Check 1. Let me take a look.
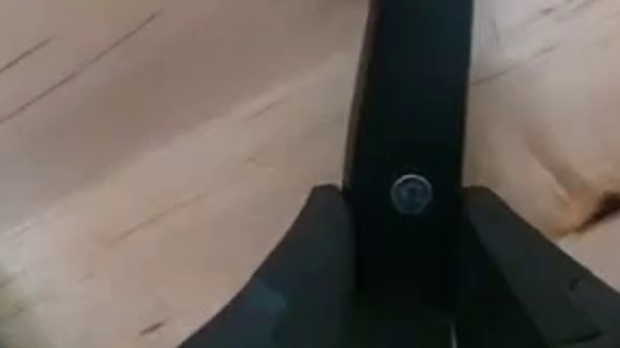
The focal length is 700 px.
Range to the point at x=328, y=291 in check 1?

7.2 cm

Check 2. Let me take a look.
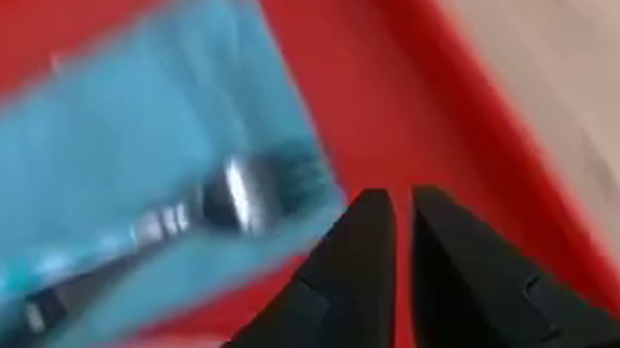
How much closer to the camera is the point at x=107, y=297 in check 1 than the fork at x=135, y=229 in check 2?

18.3 cm

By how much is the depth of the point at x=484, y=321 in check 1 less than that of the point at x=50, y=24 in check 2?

24.0 cm

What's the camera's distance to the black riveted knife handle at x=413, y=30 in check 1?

9.5 cm

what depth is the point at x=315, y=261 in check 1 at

7.9 cm

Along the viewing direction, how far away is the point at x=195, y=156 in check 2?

30.4 cm

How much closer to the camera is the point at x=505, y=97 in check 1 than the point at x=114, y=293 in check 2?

19.5 cm

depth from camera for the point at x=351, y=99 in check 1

10.7 cm

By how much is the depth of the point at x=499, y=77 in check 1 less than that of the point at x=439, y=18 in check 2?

18.3 cm

